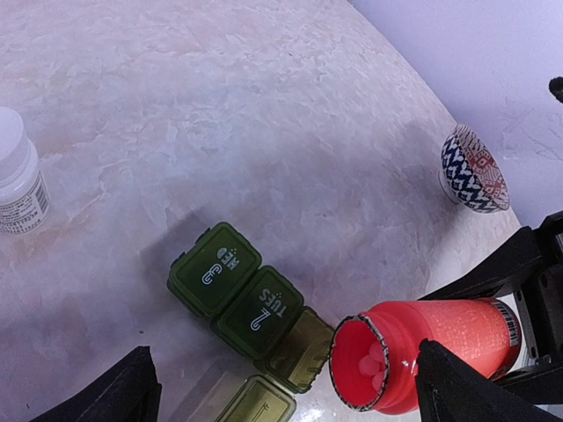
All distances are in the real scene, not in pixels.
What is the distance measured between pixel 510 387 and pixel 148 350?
162mm

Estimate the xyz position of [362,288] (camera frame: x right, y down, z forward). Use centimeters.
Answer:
(5.6, 5.4, 20.7)

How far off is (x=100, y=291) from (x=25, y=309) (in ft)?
0.133

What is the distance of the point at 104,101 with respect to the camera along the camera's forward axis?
170 millimetres

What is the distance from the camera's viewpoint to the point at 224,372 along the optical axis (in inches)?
5.47

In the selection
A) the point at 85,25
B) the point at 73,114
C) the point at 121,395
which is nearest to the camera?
the point at 121,395

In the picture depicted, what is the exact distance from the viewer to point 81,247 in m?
0.130

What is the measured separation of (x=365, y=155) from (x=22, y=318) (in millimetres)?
285

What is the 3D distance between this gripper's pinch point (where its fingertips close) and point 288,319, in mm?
48

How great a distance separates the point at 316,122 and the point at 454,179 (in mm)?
167

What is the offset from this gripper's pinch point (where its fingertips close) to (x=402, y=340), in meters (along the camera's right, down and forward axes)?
(0.043, -0.003, 0.009)

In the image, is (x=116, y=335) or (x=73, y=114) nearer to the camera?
(x=116, y=335)

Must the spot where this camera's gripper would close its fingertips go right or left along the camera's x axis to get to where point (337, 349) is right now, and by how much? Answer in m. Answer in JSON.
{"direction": "right", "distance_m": 0.022}

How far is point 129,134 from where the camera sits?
17.0 centimetres

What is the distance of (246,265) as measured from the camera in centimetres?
14.3

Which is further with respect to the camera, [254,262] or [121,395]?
[254,262]

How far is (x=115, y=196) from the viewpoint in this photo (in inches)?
5.94

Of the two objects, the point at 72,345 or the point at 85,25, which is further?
the point at 85,25

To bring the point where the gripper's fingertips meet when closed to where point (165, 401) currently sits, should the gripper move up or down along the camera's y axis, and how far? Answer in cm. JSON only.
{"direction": "down", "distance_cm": 3.7}

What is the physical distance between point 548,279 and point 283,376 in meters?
0.148

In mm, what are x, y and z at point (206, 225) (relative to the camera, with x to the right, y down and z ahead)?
(-43, 8, 171)

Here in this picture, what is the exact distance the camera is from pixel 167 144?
18.1 centimetres

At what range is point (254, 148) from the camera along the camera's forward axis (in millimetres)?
215

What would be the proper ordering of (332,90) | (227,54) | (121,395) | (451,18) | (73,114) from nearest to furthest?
1. (121,395)
2. (73,114)
3. (227,54)
4. (332,90)
5. (451,18)

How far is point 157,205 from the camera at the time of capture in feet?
0.530

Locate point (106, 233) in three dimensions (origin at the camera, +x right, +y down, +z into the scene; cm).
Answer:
(-9.0, 1.1, 14.0)

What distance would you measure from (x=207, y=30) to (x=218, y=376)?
283 millimetres
